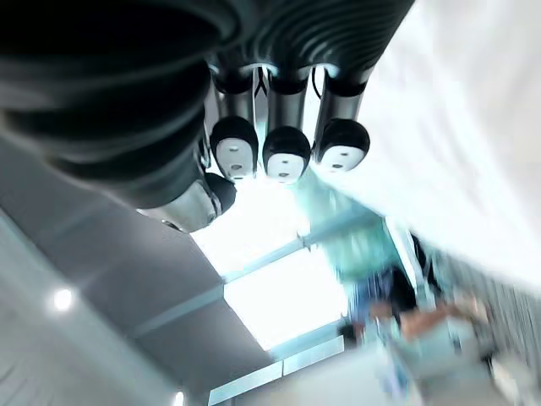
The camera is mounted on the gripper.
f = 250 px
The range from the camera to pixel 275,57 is 0.07 m.
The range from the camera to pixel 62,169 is 0.06 m.
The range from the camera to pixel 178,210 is 0.10 m.
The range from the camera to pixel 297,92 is 0.10 m.
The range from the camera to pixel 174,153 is 0.07 m.
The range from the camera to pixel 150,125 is 0.06 m.
